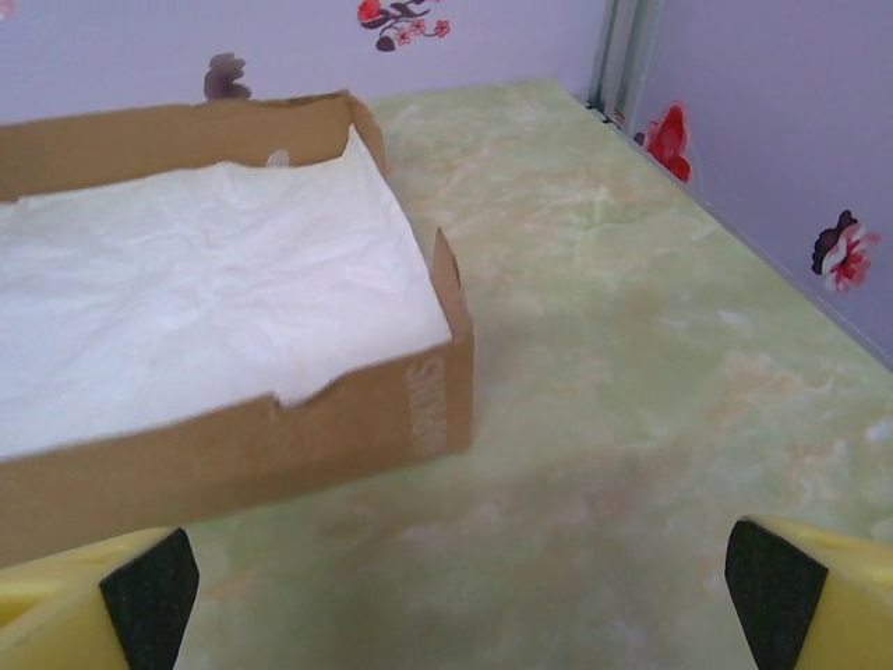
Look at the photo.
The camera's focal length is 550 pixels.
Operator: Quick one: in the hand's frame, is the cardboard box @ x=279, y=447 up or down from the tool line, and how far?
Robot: Down 2.4cm
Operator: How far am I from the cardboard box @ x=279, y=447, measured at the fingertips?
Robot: Around 8.4cm
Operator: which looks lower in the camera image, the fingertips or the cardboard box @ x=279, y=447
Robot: The fingertips
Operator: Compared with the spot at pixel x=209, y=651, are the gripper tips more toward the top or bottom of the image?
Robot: Top
